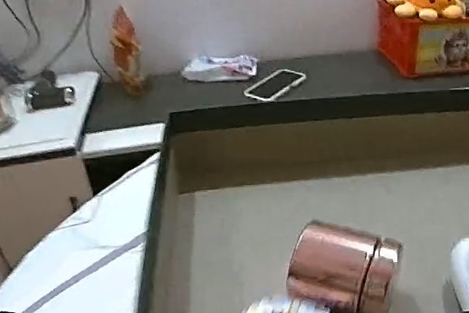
Q1. Pulling the shiny copper cup to centre it in the picture: is the leading edge its left or right side?
A1. Left

Q2. To drag the shiny copper cup toward the middle of the image, which side of it do you hold, left or right?
A2. Left

Q3. Imagine wiping the image blank with a sideways stroke beginning at the right border. Does the tray at x=403, y=166 vanish ahead of the centre point?
A3. Yes

